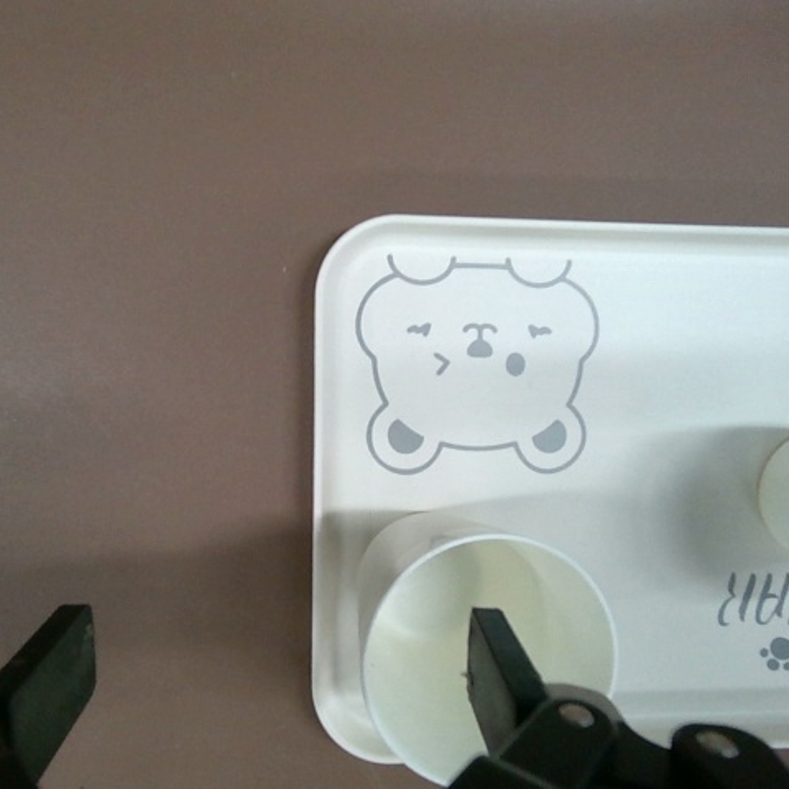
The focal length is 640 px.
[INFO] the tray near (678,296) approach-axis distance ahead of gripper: 11.9 cm
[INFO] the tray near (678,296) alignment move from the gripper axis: right: 16.5 cm and up: 9.8 cm
